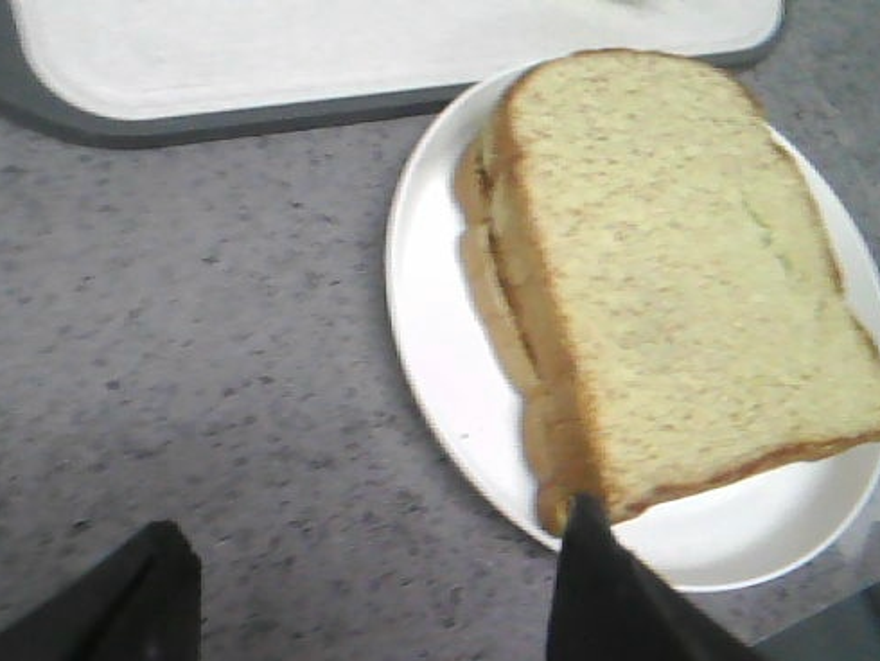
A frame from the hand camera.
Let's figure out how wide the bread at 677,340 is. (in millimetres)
Around 116 millimetres, I'd say.
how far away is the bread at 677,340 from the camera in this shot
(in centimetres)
Roughly 25.7 centimetres from the viewpoint.
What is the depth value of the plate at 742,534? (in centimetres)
Somewhere near 27.7 centimetres.
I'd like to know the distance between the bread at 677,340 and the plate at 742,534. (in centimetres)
Roughly 6.8 centimetres.
